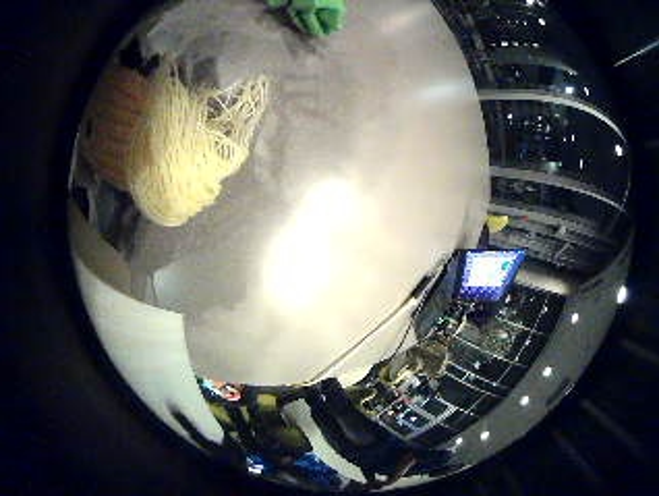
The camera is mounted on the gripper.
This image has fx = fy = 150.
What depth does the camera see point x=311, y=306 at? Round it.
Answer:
about 0.17 m
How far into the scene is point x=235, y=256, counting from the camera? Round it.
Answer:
about 0.11 m
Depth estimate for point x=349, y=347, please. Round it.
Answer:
about 0.25 m
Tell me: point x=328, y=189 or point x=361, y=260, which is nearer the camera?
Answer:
point x=328, y=189
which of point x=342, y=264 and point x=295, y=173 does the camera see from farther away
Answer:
point x=342, y=264
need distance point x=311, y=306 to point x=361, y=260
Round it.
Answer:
about 0.07 m
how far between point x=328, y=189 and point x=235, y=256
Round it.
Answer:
about 0.09 m
